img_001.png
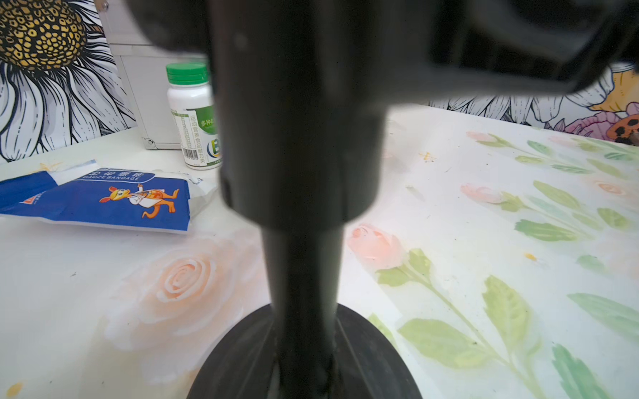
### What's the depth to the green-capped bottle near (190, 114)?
Its depth is about 25.5 centimeters.

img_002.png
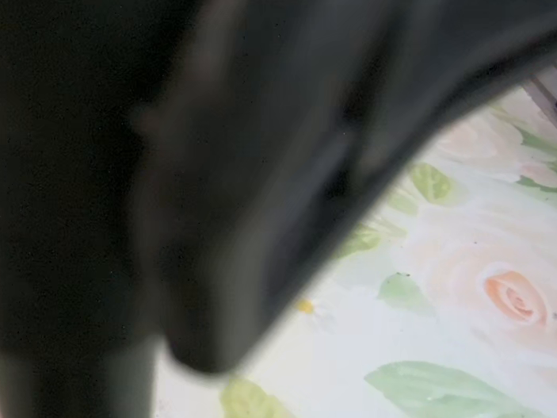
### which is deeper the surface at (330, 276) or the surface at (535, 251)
It's the surface at (535, 251).

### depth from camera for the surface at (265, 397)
19.5 centimeters, roughly.

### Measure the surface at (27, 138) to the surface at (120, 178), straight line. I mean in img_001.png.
Looks like 26.5 centimeters.

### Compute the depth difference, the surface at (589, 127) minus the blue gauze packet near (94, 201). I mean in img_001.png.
By about 30.5 centimeters.

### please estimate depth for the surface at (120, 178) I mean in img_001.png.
Roughly 20.5 centimeters from the viewpoint.

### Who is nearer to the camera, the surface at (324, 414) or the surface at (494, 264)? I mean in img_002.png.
The surface at (324, 414) sits closer.

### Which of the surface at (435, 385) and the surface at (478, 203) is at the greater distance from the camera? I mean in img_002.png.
Looks like the surface at (478, 203).

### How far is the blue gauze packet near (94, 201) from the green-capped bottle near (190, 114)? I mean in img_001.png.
Just about 12.0 centimeters.

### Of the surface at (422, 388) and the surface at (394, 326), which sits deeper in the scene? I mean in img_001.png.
The more distant is the surface at (394, 326).

